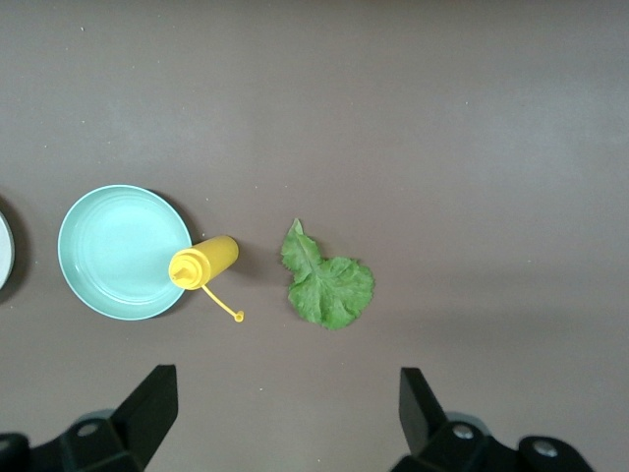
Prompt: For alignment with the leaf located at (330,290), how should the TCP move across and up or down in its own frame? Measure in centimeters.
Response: 3.4 to the right, then 6.3 down

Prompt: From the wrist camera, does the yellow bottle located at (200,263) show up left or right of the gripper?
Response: left

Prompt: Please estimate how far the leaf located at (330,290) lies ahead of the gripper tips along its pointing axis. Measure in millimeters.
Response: 388

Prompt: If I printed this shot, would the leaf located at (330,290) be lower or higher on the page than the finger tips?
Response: higher

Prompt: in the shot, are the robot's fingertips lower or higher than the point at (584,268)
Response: lower

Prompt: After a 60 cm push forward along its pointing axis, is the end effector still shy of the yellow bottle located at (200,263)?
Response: no

